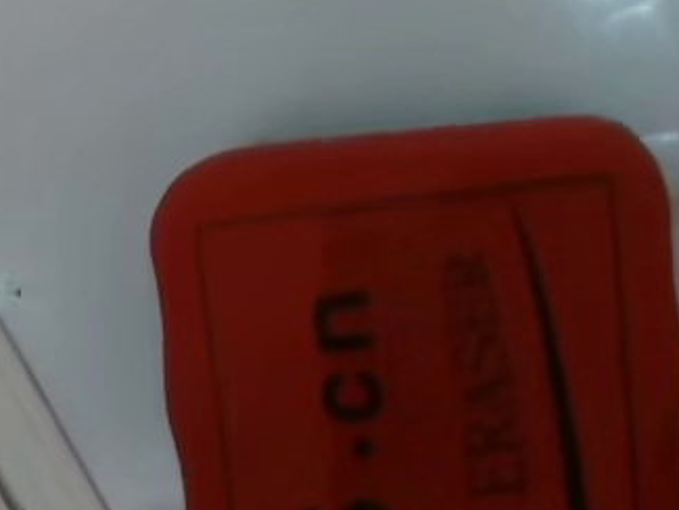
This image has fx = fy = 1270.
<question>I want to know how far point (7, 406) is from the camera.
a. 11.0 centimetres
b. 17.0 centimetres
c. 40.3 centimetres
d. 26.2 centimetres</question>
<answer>b</answer>
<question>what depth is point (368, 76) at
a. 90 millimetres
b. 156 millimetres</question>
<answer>b</answer>
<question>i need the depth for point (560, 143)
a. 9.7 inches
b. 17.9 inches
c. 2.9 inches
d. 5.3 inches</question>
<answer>d</answer>
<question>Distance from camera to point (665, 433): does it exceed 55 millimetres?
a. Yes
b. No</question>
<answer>a</answer>
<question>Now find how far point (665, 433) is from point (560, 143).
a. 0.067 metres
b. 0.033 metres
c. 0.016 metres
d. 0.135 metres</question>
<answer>b</answer>
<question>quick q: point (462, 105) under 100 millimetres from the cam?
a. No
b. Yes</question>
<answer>a</answer>
